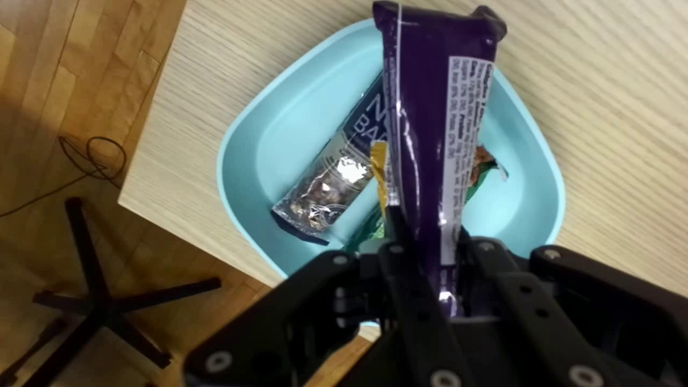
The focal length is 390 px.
<question>Does the camera see the surface at (596, 346) at a greater distance than the surface at (57, 208)? Return a boolean.</question>
<answer>false</answer>
<question>Depth of the purple wrapper seen at (422, 124) from the viewer?</question>
<answer>12.2 centimetres</answer>
<question>i need the depth for the surface at (31, 371)</question>
<answer>167.7 centimetres</answer>
<question>Give the depth of the surface at (533, 184) relative to the camera.</question>
<answer>24.0 centimetres</answer>
<question>Compute the depth of the surface at (11, 152) in camera coordinates.</question>
<answer>119.6 centimetres</answer>
